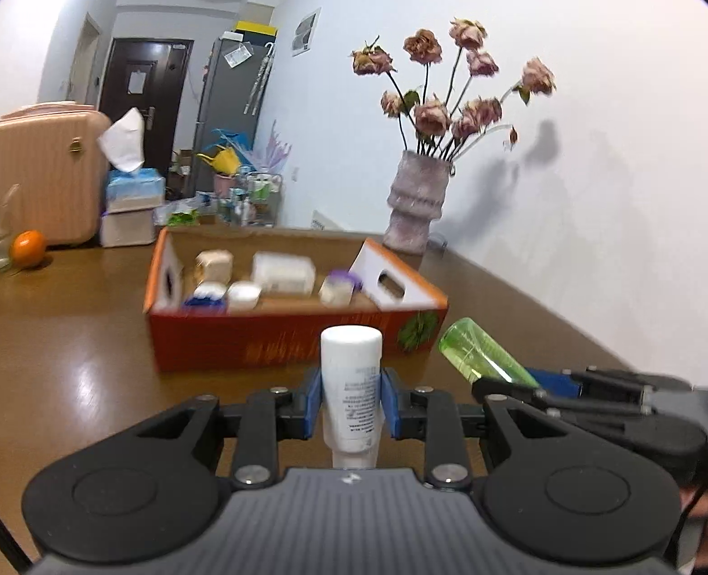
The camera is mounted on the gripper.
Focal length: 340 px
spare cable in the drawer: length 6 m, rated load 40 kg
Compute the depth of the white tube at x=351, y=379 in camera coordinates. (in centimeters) 13 cm
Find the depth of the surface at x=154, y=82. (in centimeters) 322 cm
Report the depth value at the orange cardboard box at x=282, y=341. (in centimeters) 30 cm
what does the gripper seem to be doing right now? It seems to be moving a held item to or from the open box on the table.
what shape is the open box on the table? It's rectangular.
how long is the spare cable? 6 m
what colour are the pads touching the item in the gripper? Blue
